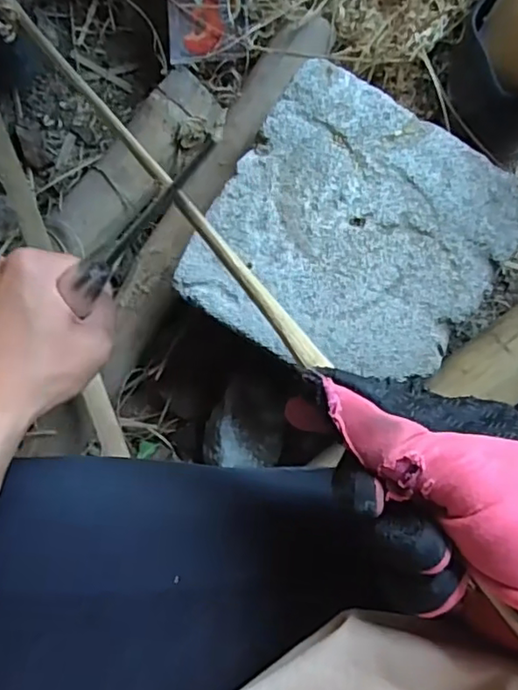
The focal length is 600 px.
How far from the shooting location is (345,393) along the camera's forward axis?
238 millimetres

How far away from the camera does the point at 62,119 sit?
0.556 meters

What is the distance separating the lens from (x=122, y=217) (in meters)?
0.489

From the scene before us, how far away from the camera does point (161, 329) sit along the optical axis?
500 mm

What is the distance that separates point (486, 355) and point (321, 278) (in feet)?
0.454

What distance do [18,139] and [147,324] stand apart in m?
0.217

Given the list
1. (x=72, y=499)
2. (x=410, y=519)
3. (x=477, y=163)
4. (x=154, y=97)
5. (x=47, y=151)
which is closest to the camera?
(x=410, y=519)

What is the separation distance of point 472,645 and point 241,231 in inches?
11.04

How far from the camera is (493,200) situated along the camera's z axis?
403mm

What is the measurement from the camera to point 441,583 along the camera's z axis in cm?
21.4

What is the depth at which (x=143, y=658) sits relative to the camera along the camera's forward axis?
30.6 cm

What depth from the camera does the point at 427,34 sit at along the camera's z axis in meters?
0.446

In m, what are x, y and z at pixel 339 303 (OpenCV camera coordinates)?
(0.055, -0.028, 0.408)

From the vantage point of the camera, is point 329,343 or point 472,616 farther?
point 329,343

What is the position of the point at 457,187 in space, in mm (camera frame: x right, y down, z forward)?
(134, -107, 403)

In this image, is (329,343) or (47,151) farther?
(47,151)

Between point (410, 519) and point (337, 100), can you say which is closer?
point (410, 519)

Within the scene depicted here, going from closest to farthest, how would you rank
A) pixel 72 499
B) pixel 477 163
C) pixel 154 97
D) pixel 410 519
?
pixel 410 519, pixel 72 499, pixel 477 163, pixel 154 97

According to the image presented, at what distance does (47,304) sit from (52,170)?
0.278 m

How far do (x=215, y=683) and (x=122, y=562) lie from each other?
7.6 cm

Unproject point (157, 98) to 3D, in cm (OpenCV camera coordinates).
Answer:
(-8.0, -19.3, 47.2)

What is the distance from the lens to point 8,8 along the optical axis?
1.356 ft

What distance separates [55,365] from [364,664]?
208mm
